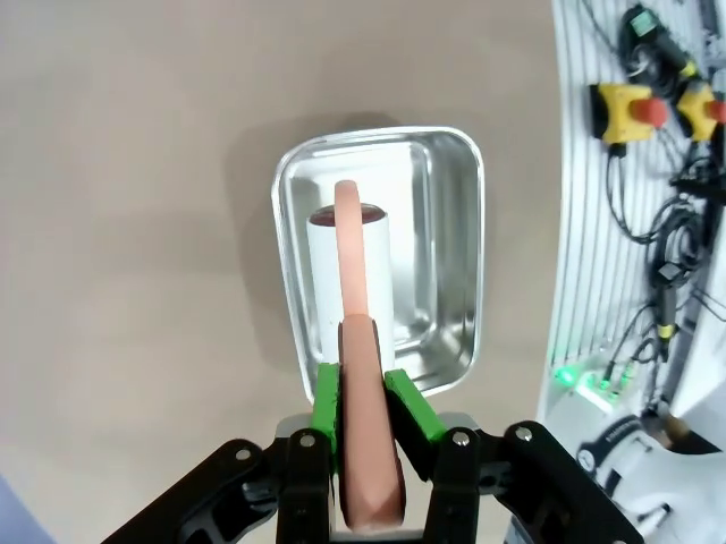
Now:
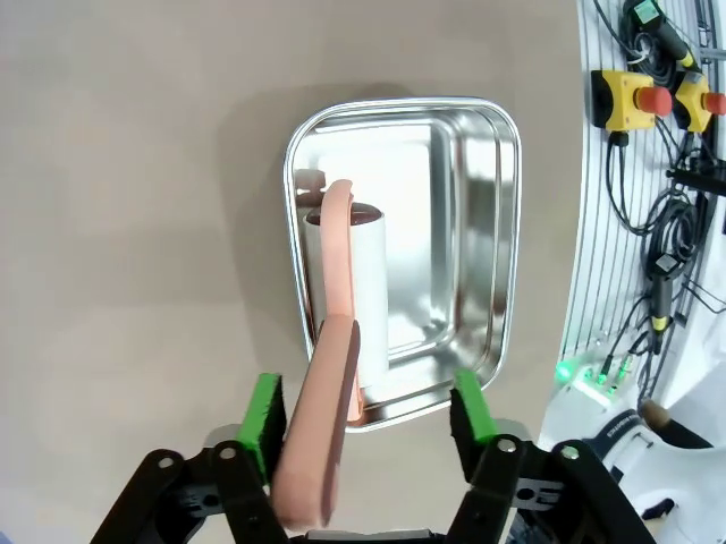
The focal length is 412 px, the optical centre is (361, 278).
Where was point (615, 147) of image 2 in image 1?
[615, 158]
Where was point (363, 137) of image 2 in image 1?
[349, 159]
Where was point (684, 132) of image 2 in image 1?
[690, 141]
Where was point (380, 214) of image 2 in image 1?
moved
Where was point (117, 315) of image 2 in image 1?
[142, 308]
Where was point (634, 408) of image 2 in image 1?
[636, 414]
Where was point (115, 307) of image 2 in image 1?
[140, 301]
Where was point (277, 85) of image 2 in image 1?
[275, 117]
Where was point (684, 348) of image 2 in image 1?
[693, 357]
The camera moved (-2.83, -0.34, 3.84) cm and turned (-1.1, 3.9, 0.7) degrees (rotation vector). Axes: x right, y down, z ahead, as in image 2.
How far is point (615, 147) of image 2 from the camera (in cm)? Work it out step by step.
In image 1: (615, 158)
Lens distortion: too large to triangulate
Depth by eye ~ 49.3 cm
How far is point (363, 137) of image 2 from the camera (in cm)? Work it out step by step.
In image 1: (349, 159)
Lens distortion: small
Without the rotation = (349, 159) rotated by (1.1, -3.9, -0.7) degrees = (319, 150)
Parallax in x = 319 - 363 = -44 px
Pixels from centre = 319 - 361 = -42 px
Depth = (focal length * move right - pixels from centre * move ahead) / parallax = (412 * (-2.83) - (-42) * 3.84) / (-44) = (-1165.96 - (-161.28)) / (-44) = -1004.68 / (-44) = 22.8 cm
